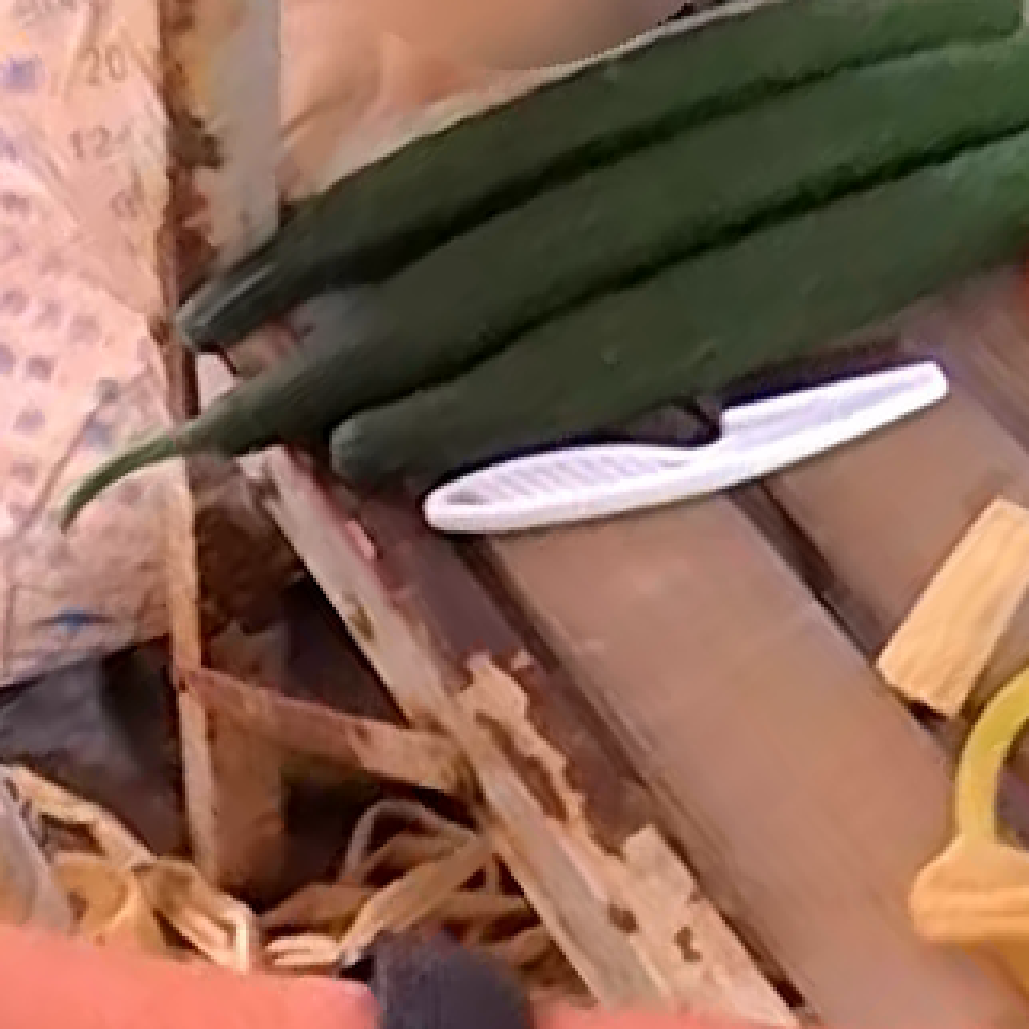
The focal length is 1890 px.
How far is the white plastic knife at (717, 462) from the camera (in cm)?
46.4
